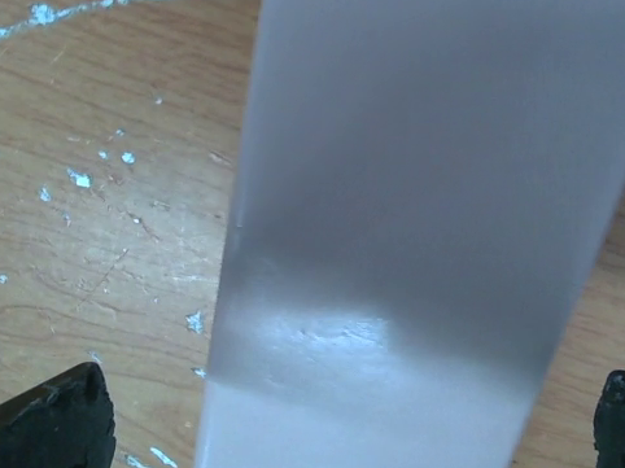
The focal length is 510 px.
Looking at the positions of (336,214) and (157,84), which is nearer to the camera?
(336,214)

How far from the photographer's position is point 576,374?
0.13m

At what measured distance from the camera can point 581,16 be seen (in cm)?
7.3

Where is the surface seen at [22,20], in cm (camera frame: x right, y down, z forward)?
(-6.9, -5.1, 12.3)

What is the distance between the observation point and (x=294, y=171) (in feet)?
0.30

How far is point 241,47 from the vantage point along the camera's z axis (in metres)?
0.12

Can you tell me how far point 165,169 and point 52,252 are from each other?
0.141ft

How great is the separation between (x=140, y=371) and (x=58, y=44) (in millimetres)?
91

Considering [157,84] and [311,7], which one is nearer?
[311,7]

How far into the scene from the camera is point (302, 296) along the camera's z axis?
0.10 m

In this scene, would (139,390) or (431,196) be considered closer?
(431,196)

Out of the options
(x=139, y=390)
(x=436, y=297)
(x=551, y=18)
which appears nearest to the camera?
(x=551, y=18)

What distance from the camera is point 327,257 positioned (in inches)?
3.76

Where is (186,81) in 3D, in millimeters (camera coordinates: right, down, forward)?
(-30, -36, 121)

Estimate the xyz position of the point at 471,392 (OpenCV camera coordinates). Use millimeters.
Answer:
(32, 32, 100)

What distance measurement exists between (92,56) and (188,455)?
11.8 cm

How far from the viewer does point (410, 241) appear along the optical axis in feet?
0.30

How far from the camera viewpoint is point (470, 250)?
3.54 inches

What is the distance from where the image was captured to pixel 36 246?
14.4 cm

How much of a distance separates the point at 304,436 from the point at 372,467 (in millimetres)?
17

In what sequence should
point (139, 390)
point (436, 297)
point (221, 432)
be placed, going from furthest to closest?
point (139, 390) → point (221, 432) → point (436, 297)

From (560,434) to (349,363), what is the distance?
0.07m

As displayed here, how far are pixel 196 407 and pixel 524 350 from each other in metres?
0.10
